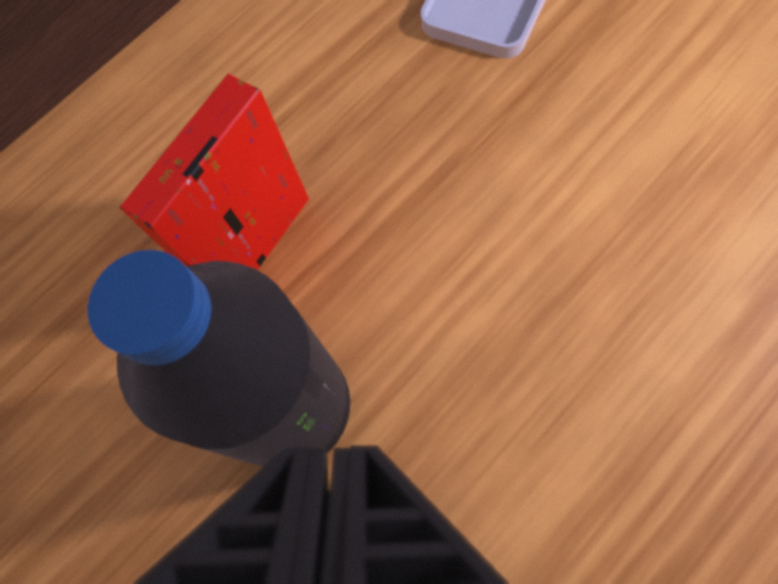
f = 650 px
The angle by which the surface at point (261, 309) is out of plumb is 30°.
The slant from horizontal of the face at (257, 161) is 90°.
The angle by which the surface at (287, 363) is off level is 60°.
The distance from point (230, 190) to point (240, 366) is 12.1 centimetres.
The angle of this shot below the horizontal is 70°.
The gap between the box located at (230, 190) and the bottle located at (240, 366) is 3.2 centimetres.
